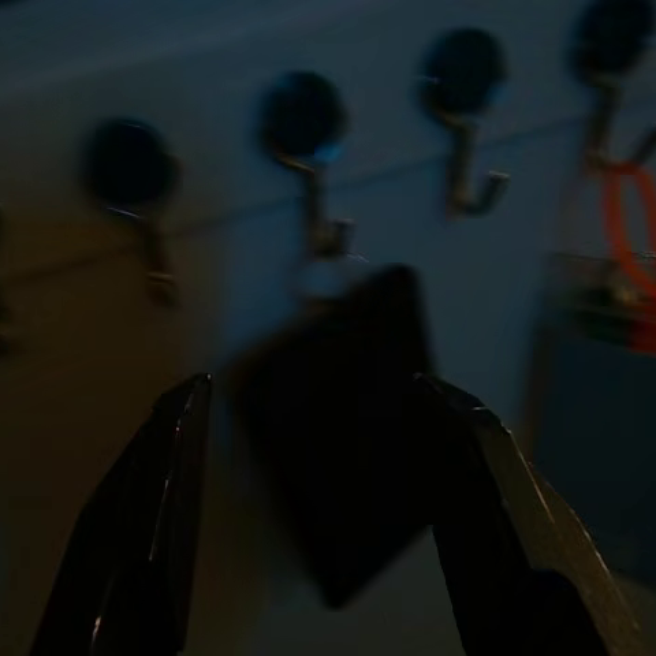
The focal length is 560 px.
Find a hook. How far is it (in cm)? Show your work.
Location: (466, 67)
Edges: (461, 29), (468, 213)
Apparent size = sqrt((468 - 461)^2 + (213 - 29)^2) = 184 px
Physical size ≈ 4.4 cm
Distance = focal length * physical size / apparent size = 560 * 4.4 / 184 = 13.4 cm
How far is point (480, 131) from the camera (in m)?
0.138
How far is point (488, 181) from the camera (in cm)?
14.5
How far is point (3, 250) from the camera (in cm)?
10.5
